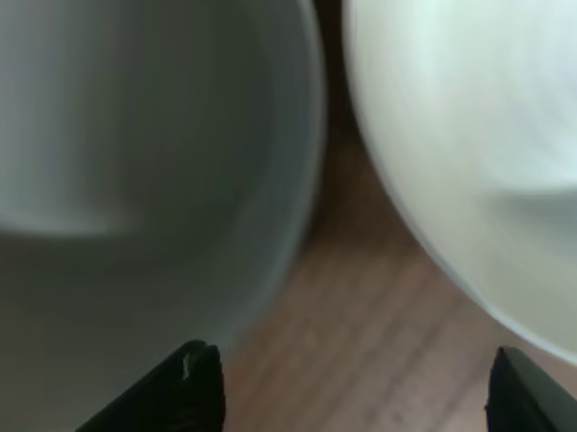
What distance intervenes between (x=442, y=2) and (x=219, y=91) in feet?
0.185

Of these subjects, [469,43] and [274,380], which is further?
[274,380]

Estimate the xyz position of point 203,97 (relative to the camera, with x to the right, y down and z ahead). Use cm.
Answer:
(-2.0, -2.9, 15.1)

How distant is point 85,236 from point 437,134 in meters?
0.090

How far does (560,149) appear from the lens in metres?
0.137

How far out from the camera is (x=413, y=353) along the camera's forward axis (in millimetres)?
150

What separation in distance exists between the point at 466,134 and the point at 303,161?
0.125 ft

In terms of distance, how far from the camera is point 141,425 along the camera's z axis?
76 mm

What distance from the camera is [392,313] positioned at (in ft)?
0.491

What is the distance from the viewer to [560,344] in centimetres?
10.0

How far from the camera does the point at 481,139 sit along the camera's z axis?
5.51 inches

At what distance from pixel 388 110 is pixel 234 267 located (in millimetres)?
60

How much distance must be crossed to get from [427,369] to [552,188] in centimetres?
5.2

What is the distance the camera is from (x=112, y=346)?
0.157 metres

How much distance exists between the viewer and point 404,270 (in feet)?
0.485

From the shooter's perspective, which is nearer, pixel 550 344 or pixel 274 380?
pixel 550 344

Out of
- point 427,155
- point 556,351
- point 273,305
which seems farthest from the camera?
point 273,305

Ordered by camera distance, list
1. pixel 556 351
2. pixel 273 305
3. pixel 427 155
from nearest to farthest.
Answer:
pixel 556 351
pixel 427 155
pixel 273 305

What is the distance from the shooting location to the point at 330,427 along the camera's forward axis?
0.513ft

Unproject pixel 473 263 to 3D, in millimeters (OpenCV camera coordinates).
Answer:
(33, 8, 110)

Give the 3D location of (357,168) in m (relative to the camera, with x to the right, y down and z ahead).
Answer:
(0.017, -0.011, 0.146)

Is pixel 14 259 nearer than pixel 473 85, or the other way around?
pixel 473 85

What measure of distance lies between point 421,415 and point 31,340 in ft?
0.312
